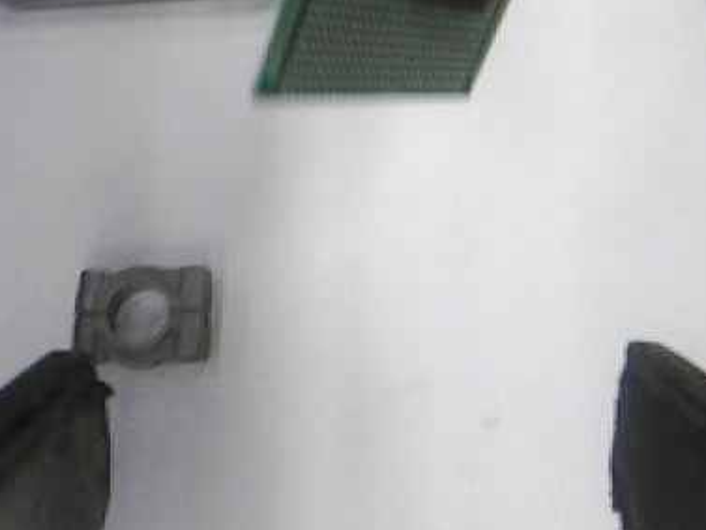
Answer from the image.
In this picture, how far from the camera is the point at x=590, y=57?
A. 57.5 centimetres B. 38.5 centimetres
B
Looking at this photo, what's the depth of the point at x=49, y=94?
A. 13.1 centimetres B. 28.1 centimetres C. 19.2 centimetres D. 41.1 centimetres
D
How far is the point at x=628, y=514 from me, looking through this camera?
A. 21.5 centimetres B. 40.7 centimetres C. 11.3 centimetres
C
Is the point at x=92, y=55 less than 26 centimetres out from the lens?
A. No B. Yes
A
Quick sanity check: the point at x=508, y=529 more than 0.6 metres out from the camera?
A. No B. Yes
A
